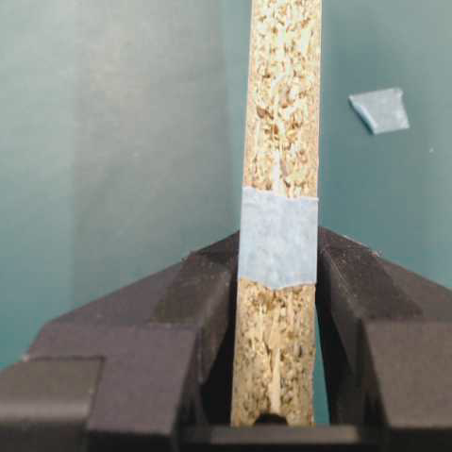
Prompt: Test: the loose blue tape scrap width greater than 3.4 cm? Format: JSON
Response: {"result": false}

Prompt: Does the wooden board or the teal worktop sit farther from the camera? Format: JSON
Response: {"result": "teal worktop"}

